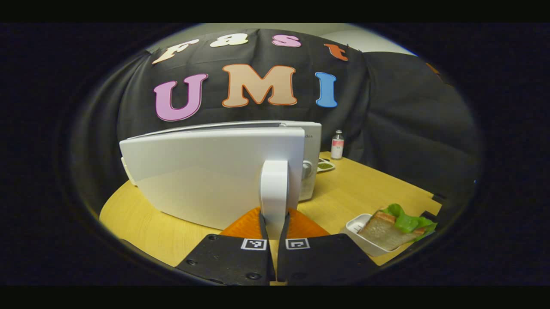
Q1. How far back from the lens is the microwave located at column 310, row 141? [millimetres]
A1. Roughly 270 mm.

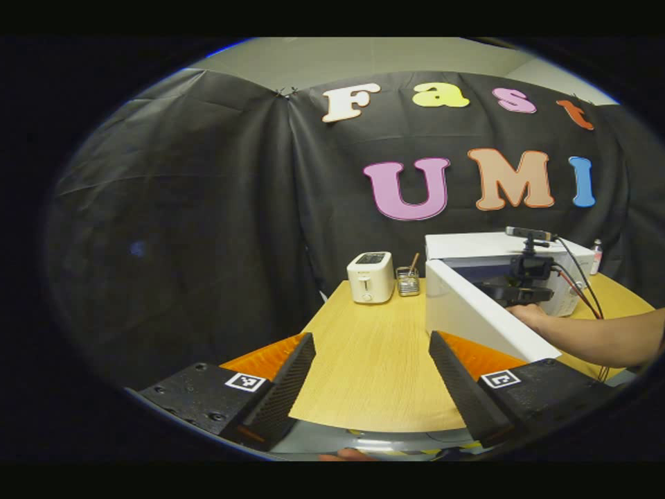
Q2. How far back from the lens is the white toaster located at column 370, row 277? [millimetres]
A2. Roughly 674 mm.

